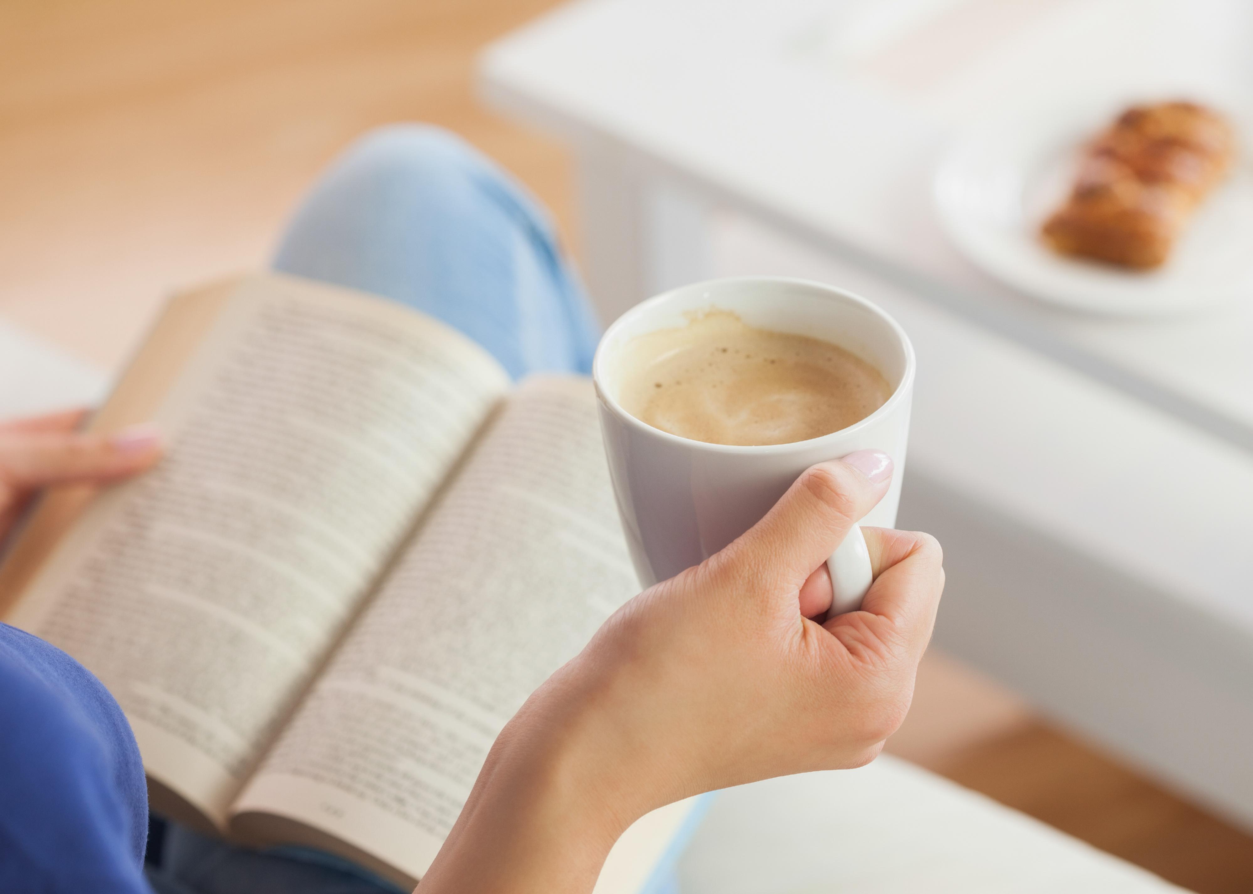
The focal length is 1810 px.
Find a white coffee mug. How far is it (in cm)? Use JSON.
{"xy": [747, 478], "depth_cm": 52.0}
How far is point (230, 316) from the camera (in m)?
0.759
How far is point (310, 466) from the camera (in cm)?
71.4
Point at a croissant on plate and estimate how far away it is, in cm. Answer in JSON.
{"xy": [1142, 184], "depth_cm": 80.2}
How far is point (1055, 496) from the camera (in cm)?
87.4
